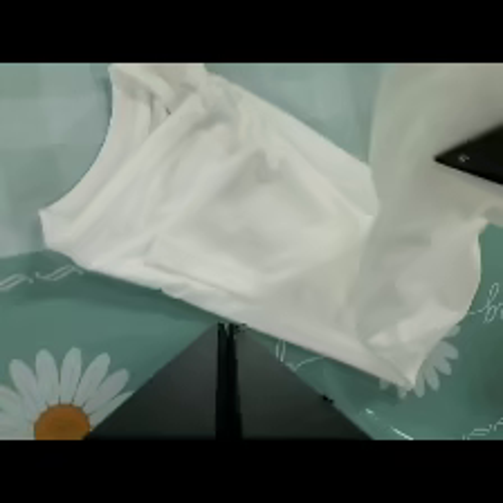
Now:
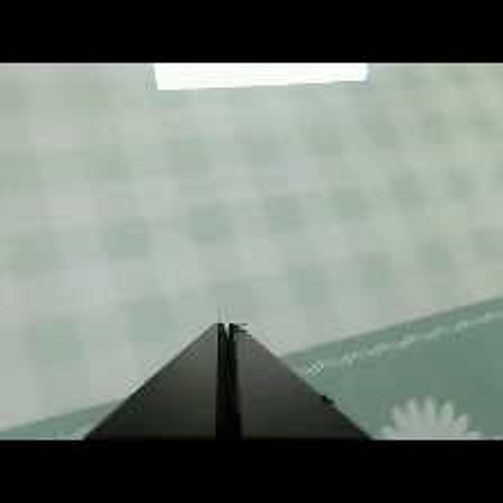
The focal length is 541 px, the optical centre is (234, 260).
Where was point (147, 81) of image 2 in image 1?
out of view
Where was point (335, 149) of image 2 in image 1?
out of view
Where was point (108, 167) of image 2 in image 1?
out of view
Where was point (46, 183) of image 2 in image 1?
out of view
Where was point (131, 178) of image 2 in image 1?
out of view
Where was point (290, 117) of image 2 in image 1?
out of view
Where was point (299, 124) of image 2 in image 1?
out of view
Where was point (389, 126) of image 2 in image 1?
out of view
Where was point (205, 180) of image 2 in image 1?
out of view
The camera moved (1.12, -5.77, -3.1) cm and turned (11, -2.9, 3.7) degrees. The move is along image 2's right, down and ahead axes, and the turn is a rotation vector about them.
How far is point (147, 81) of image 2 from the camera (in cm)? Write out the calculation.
In image 1: out of view, so can't triangulate
Depth ≈ 51.8 cm
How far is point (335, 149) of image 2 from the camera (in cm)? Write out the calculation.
In image 1: out of view, so can't triangulate
Depth ≈ 58.2 cm
